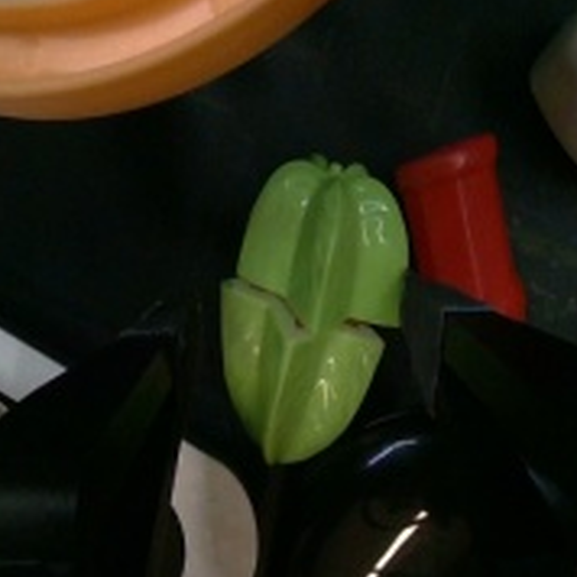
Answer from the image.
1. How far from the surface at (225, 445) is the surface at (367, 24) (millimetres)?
It comes to 118 mm.
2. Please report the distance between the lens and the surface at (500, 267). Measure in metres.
0.141 m, roughly.
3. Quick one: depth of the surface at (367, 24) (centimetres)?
Estimated at 16.8 cm.
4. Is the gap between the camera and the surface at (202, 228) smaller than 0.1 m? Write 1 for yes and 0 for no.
0
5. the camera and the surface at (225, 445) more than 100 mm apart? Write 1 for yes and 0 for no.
1
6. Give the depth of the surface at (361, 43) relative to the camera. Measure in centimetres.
I'd estimate 16.9 cm.
